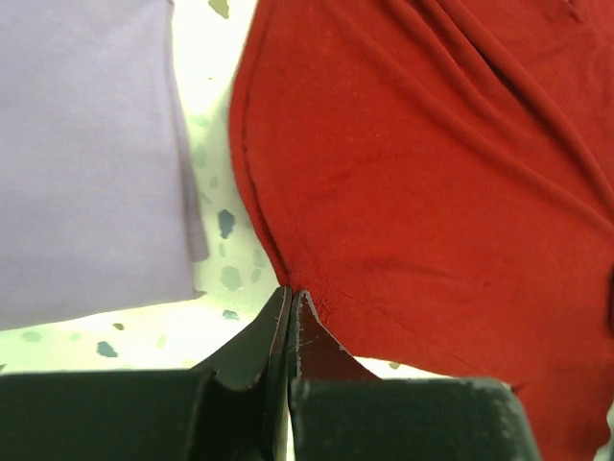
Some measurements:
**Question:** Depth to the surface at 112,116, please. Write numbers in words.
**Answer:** twenty-three centimetres

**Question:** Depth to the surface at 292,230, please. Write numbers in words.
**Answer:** twenty-nine centimetres

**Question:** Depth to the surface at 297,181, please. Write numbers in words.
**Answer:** twenty-nine centimetres

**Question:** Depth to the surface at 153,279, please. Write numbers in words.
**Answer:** twenty-four centimetres

